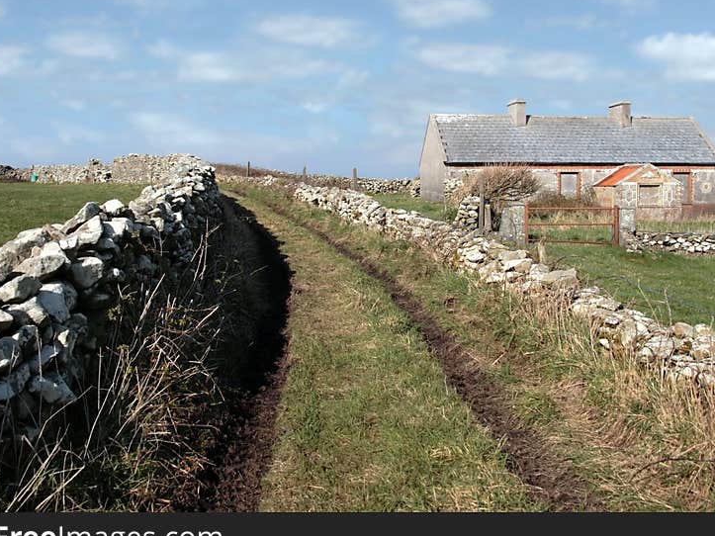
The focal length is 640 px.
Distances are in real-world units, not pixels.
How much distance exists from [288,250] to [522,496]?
12.3m

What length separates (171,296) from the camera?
817 centimetres

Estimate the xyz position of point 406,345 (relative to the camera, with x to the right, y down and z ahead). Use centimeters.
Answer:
(69, 108, 897)

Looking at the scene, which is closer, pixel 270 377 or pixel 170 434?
pixel 170 434

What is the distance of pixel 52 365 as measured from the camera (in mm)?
5268

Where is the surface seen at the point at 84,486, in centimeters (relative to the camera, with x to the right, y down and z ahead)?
(-207, 165, 484)

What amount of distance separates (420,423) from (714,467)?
264cm

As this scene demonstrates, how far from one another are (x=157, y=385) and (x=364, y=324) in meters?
4.52

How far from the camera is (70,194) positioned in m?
22.8

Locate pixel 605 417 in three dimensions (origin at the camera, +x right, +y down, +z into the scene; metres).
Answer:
(2.54, 1.53, 6.63)

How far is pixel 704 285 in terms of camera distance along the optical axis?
1532 cm

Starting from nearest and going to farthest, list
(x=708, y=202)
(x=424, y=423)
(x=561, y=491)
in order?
1. (x=561, y=491)
2. (x=424, y=423)
3. (x=708, y=202)

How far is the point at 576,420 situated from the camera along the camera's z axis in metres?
6.80

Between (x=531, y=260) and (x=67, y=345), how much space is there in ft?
24.9

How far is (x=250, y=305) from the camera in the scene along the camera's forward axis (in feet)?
37.3

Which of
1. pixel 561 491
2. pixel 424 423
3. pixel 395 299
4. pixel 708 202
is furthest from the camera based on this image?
pixel 708 202

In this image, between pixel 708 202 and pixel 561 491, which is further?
pixel 708 202

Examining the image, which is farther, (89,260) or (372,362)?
(372,362)

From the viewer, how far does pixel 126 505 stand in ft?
16.3

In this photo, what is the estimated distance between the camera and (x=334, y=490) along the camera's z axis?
567cm

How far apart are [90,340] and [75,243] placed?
937mm
